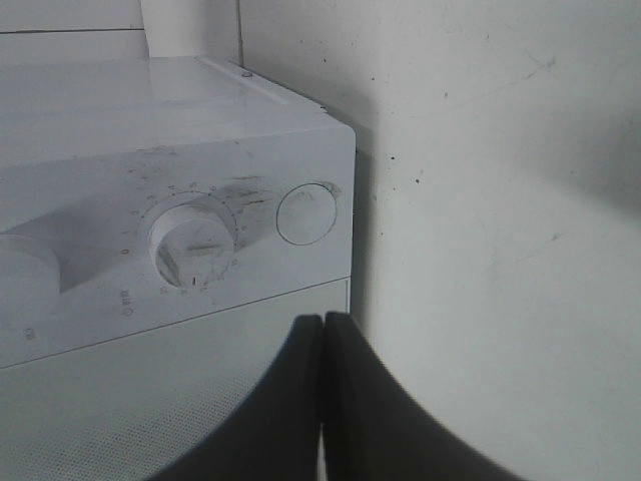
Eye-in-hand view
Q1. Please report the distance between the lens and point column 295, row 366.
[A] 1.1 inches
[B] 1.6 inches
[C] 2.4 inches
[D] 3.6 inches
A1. D

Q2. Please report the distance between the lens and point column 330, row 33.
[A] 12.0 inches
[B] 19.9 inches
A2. A

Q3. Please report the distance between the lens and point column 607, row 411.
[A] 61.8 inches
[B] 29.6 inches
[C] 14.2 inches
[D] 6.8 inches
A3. D

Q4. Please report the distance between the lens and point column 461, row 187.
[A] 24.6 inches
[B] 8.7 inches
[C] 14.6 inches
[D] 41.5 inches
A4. B

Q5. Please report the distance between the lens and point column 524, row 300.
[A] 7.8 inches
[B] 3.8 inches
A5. A

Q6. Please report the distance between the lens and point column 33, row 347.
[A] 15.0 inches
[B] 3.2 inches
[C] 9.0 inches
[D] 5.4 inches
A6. C

